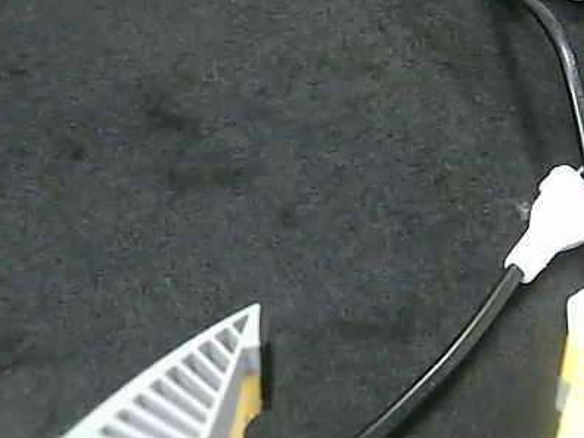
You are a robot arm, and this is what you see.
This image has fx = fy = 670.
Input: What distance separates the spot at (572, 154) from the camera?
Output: 22.2 centimeters
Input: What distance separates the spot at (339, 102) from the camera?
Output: 21.7 centimeters
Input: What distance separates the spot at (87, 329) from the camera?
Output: 17.5 centimeters
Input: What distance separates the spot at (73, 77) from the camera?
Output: 20.6 centimeters
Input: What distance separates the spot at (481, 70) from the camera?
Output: 23.2 centimeters
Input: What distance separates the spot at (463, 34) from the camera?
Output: 23.7 centimeters
